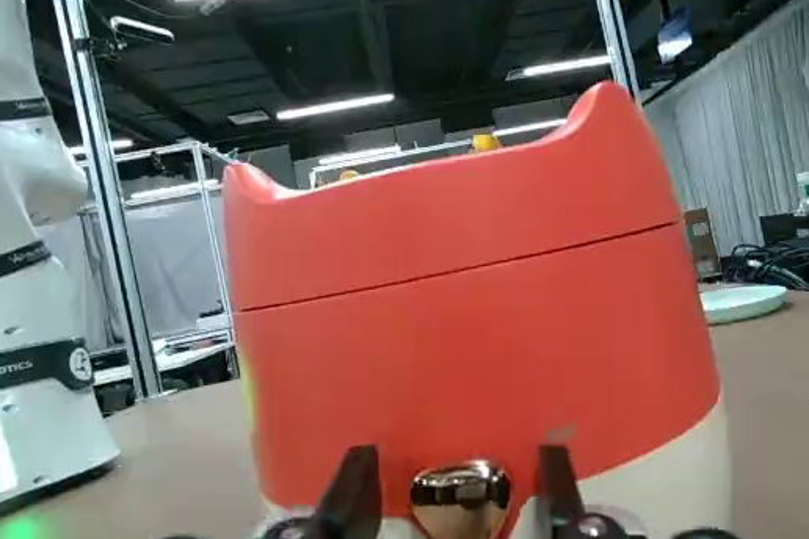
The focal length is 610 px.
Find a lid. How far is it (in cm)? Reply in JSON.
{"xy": [588, 184], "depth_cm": 16.8}
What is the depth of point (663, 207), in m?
0.192
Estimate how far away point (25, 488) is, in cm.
56.9
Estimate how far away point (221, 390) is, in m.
1.125
